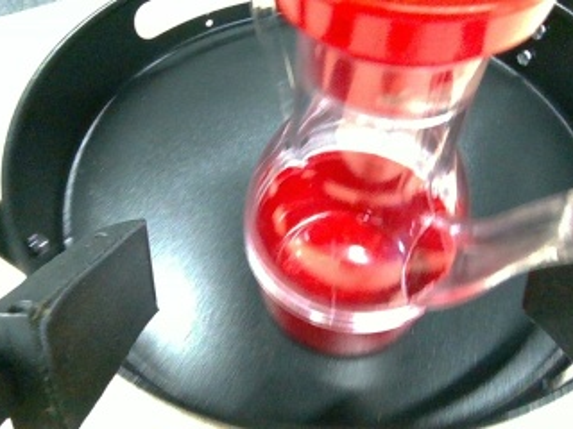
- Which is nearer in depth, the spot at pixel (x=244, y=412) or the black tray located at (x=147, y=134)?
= spot at pixel (x=244, y=412)
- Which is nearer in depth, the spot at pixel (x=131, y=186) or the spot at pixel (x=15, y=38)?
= spot at pixel (x=131, y=186)
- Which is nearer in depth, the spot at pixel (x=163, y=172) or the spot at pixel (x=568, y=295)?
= spot at pixel (x=568, y=295)
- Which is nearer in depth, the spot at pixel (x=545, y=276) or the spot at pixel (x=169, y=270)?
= spot at pixel (x=545, y=276)
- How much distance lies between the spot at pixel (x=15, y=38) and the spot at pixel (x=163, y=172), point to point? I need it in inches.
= 6.5
